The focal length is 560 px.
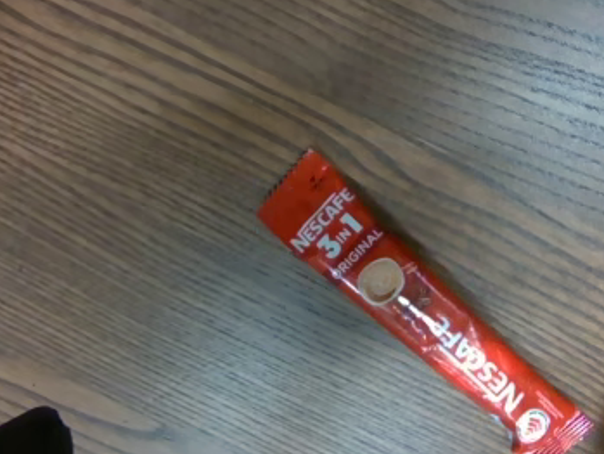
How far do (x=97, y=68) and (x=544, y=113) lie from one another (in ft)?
0.543

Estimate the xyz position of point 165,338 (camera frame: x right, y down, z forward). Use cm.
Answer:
(-5.7, 4.8, 24.7)

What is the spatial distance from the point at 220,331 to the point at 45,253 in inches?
3.14

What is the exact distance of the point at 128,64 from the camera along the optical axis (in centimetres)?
21.9

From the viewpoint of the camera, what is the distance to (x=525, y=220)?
0.203 m

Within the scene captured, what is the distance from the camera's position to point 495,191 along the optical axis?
203mm

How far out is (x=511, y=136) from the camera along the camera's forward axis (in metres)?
0.197

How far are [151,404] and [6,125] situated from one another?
130mm

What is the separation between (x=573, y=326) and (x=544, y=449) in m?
0.051

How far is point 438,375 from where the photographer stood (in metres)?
0.226

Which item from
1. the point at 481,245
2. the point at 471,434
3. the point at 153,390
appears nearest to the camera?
the point at 481,245

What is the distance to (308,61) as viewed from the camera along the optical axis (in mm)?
205

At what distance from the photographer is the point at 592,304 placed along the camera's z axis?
205 millimetres

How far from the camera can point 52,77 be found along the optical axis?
22.6 centimetres

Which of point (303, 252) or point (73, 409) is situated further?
point (73, 409)

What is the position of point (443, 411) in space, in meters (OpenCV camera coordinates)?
(0.060, 0.078, 0.230)

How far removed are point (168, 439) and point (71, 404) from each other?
0.047m

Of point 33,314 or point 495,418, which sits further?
point 33,314

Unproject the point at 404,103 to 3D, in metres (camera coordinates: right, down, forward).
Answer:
(0.037, -0.045, 0.202)

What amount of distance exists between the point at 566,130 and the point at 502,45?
38 mm

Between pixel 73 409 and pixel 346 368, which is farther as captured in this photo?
pixel 73 409

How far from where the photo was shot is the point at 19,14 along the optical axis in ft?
0.730

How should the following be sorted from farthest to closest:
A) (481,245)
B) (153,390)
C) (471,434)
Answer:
(153,390)
(471,434)
(481,245)
